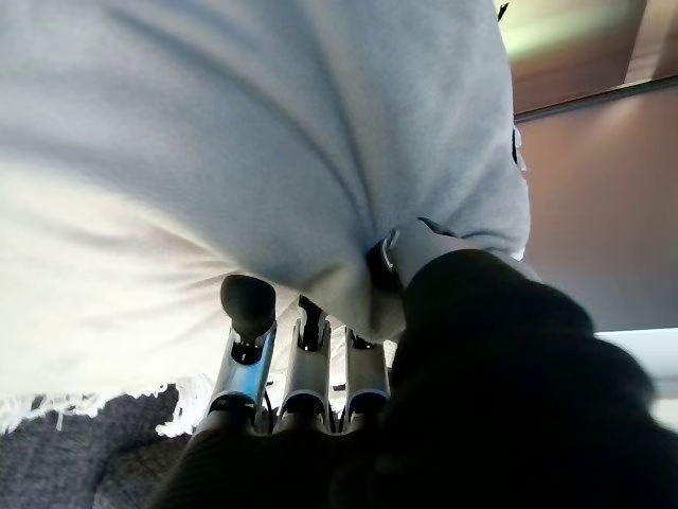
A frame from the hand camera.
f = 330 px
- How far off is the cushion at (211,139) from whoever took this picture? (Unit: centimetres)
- 8.2cm
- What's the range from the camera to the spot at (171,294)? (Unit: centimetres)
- 10.2cm
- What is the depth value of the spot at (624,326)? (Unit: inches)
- 30.1in
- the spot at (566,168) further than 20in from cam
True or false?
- true
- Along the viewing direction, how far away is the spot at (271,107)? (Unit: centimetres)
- 8.4cm
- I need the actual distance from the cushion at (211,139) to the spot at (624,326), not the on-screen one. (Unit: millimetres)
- 1003mm
